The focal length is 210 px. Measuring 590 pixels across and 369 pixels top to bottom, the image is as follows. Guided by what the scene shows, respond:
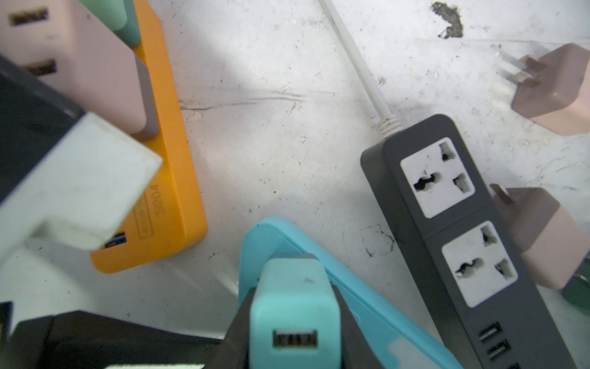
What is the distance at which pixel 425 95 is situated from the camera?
155 mm

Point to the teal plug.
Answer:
[295, 284]

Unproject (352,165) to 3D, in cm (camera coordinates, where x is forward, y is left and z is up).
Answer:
(14.7, -4.4, 0.8)

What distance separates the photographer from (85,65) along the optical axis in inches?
2.82

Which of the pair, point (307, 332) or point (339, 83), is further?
point (339, 83)

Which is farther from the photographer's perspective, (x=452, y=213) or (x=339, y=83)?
(x=339, y=83)

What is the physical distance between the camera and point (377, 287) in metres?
0.141

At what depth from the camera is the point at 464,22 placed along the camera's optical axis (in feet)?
0.533

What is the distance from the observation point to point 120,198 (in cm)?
5.6

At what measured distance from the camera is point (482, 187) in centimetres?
11.9

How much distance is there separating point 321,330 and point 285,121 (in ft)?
0.390

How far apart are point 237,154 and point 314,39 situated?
0.322 feet

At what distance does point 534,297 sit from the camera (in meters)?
0.114

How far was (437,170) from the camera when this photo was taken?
4.65 inches

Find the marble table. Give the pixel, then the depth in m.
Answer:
(271, 134), 0.146 m

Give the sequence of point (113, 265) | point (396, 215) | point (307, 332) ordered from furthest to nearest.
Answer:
1. point (396, 215)
2. point (113, 265)
3. point (307, 332)

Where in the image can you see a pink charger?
(83, 64)

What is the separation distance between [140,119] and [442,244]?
166 mm

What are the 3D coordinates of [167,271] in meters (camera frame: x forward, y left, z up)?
(0.135, 0.080, -0.057)

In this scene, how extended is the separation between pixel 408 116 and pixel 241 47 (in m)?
0.131

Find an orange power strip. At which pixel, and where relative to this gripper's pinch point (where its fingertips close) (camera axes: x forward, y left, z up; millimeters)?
[174, 166], offset (19, 63, 56)

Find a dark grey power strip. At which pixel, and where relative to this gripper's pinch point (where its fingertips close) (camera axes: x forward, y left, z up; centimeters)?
(447,230), offset (2.1, -8.8, 2.3)
